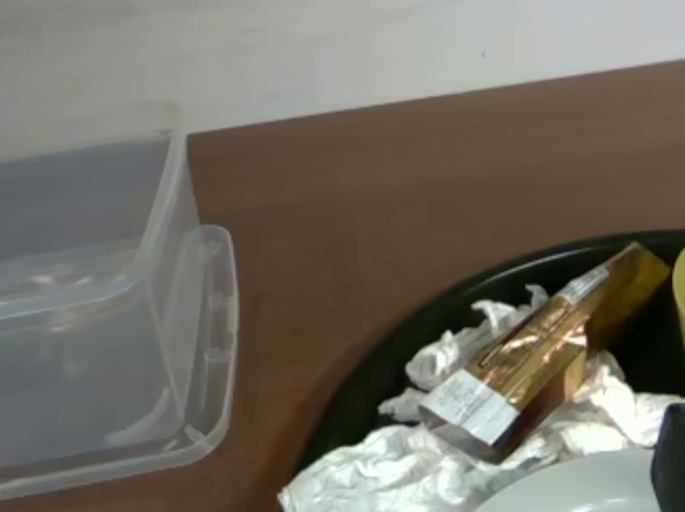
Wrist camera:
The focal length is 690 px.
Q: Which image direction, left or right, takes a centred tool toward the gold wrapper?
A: Right.
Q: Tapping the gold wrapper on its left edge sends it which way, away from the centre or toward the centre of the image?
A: Away from the centre.
